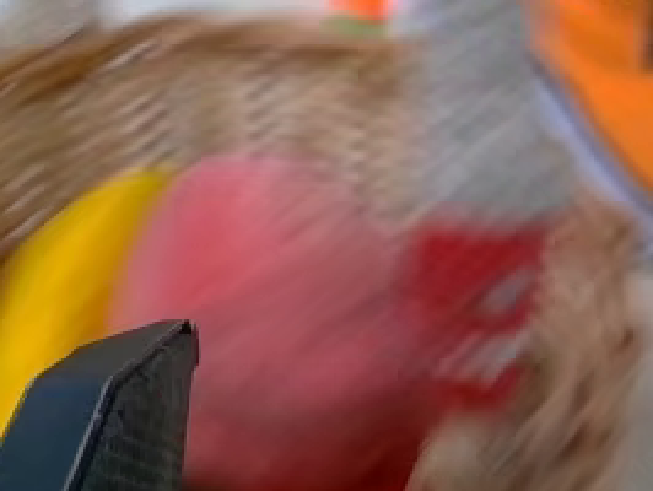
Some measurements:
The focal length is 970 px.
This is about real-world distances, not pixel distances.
The vector from the spot at pixel column 106, row 263 to the spot at pixel column 55, row 126 has a length of 74 millimeters.
The extra depth of the spot at pixel column 13, row 101 over the spot at pixel column 533, row 40 is 147 millimeters.
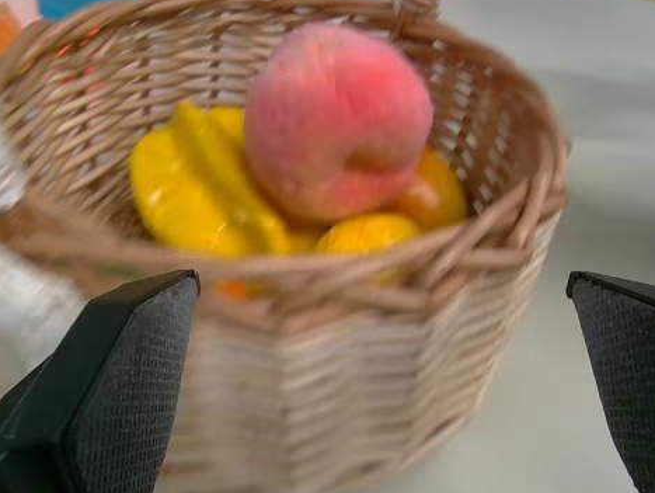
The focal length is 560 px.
The vector from the spot at pixel column 265, row 35 to the spot at pixel column 59, row 212 has a length of 166 millimeters.
The extra depth of the spot at pixel column 157, row 231 over the spot at pixel column 166, row 444 is 135 millimeters.
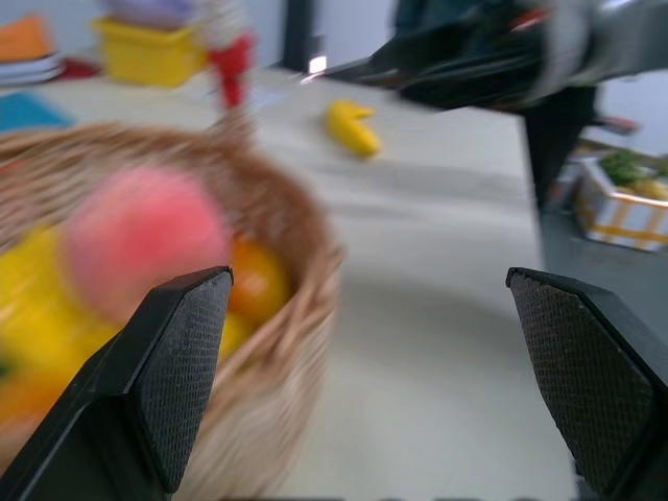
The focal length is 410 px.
The vector from the spot at pixel column 209, row 389 to the spot at pixel column 549, row 290 has a length of 74 millimeters.
The extra depth of the spot at pixel column 209, row 389 over the spot at pixel column 158, row 350 is 22 millimeters.
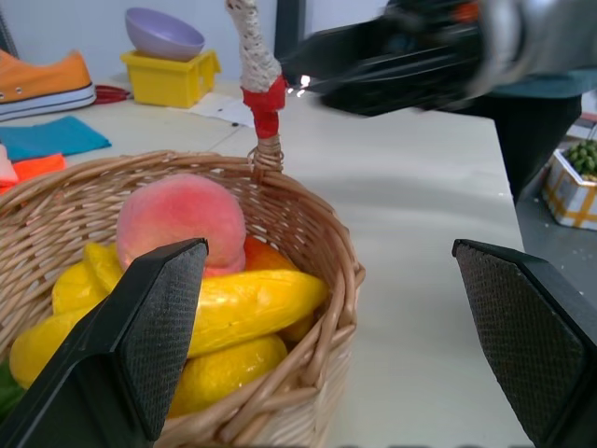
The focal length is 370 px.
The vector from the spot at pixel column 145, row 306 to the spot at pixel column 435, row 93 has a length of 181 millimeters.
The extra depth of the spot at pixel column 295, row 389 over the spot at pixel column 468, row 283 is 26 millimeters.
